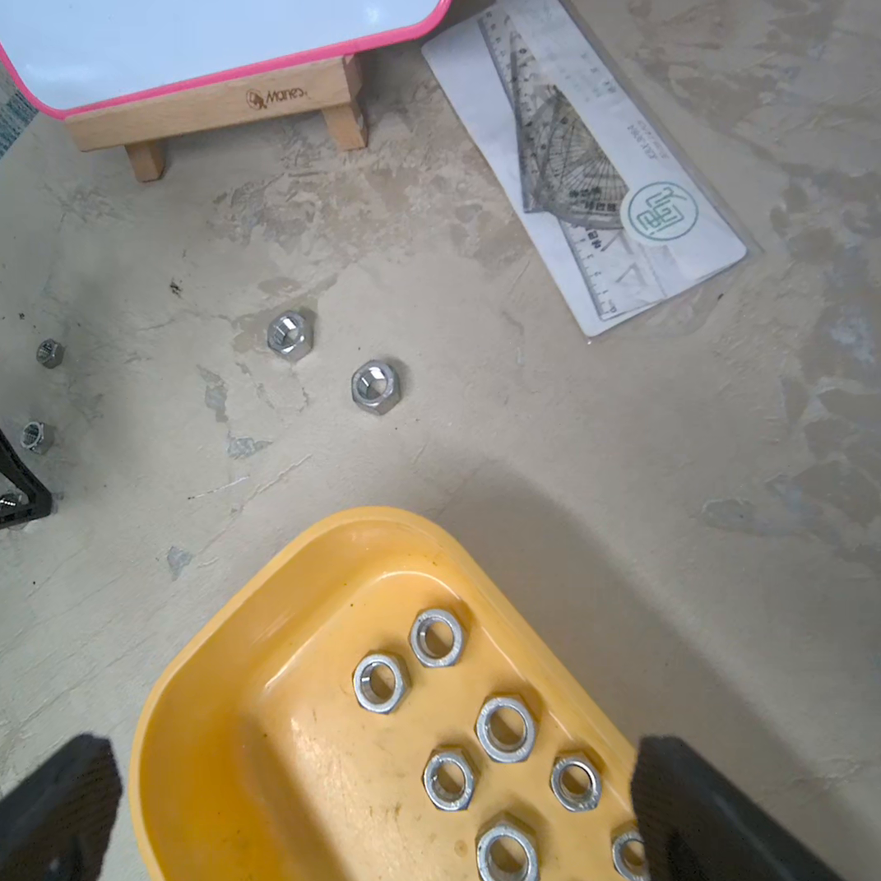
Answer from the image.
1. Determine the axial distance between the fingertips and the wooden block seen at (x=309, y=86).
29.9 cm in the pointing direction.
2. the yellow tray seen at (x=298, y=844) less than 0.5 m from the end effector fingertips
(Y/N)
Y.
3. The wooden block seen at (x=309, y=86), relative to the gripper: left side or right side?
Left for the wooden block seen at (x=309, y=86).
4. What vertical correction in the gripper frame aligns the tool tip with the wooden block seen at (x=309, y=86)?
Shift 12.2 cm up.
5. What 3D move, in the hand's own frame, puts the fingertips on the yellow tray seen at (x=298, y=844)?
It's 3.6 cm left, 17.3 cm down and 9.1 cm forward.
